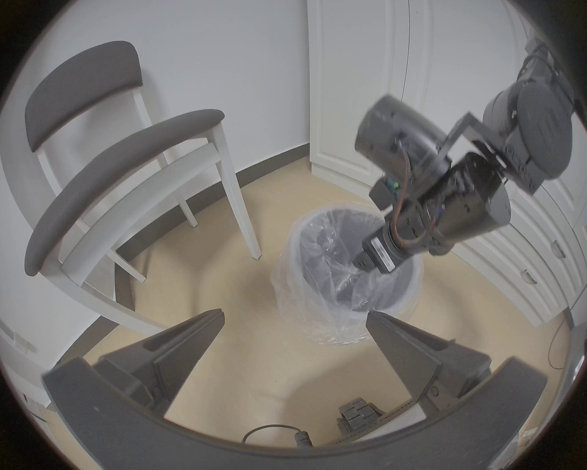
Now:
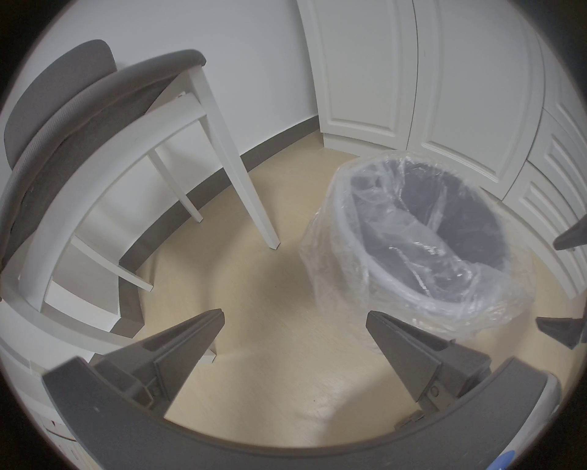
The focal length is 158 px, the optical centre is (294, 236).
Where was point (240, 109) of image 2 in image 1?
[243, 131]
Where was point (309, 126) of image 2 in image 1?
[301, 151]
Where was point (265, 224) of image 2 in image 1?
[252, 239]
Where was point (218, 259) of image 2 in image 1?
[208, 261]
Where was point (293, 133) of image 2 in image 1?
[286, 157]
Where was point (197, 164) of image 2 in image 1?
[199, 175]
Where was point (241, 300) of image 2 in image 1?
[226, 297]
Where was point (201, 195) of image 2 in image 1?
[198, 202]
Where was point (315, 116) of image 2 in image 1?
[308, 144]
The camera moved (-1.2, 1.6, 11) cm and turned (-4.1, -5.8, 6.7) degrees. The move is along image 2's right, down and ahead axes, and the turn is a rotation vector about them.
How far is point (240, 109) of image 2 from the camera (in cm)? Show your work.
Match in image 1: (243, 131)
Lens distortion: too large to triangulate
Estimated depth ≈ 54.8 cm
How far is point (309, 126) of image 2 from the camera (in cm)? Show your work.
Match in image 1: (301, 151)
Lens distortion: too large to triangulate
Estimated depth ≈ 86.7 cm
